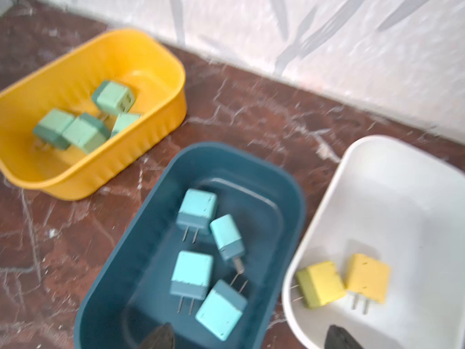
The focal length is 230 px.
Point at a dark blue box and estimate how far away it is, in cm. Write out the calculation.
Pixel: (98, 336)
Endpoints: (116, 247), (275, 306)
Size in pixels = sqrt((275 - 116)**2 + (306 - 247)**2) = 170 px
Real size ~ 16.6 cm
Distance from the camera = focal length * real size / size in pixels = 230 * 16.6 / 170 = 22.5 cm
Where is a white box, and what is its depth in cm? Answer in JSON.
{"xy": [388, 159], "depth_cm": 29.7}
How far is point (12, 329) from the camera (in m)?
0.261
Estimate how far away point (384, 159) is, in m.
0.300
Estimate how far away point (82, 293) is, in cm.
27.6
